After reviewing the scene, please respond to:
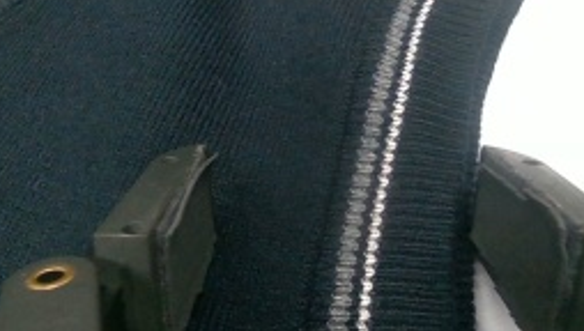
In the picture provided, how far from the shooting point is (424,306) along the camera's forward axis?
8.9cm

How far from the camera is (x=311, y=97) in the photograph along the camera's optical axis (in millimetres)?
121

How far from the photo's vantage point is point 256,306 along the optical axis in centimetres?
9.6

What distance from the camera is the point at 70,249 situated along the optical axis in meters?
0.105

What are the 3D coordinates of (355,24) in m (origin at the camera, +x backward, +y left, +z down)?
(-0.127, -0.016, -0.036)

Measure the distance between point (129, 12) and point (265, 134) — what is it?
54 millimetres

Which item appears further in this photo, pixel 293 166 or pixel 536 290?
pixel 293 166

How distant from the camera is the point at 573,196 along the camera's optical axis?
78 millimetres

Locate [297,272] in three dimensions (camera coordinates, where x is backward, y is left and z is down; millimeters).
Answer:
(-99, -1, 21)

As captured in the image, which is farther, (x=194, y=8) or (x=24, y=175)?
(x=194, y=8)

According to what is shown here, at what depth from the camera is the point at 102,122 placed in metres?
0.119

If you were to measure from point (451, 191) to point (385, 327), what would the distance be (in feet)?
0.098

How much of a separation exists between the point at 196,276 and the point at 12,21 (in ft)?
0.324

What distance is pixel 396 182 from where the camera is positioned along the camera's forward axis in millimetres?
98

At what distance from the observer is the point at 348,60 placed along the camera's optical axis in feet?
0.402

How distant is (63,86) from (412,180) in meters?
0.089

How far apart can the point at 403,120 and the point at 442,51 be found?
0.022m

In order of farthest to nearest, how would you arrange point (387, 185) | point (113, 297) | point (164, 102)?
point (164, 102) → point (387, 185) → point (113, 297)

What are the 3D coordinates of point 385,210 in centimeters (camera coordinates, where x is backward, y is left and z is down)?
(-9.6, -1.8, 0.9)

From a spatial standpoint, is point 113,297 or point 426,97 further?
point 426,97

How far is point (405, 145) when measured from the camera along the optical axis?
3.92 inches

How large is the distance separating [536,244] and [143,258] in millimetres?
60

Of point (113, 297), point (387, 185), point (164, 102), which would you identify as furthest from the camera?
point (164, 102)
